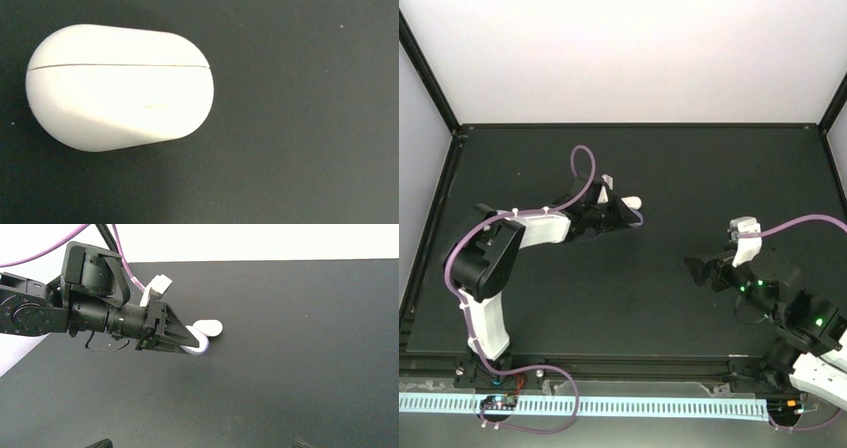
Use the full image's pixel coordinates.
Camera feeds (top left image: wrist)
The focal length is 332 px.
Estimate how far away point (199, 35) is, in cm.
15.4
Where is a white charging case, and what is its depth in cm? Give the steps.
Position in the image: (119, 87)
Endpoints: (25, 88), (213, 88)
Apparent size = 213 - 25 = 188 px
Real size: about 6.5 cm
Distance from the camera = focal length * real size / apparent size = 332 * 6.5 / 188 = 11.5 cm
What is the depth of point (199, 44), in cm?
15.4
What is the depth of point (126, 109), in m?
0.107
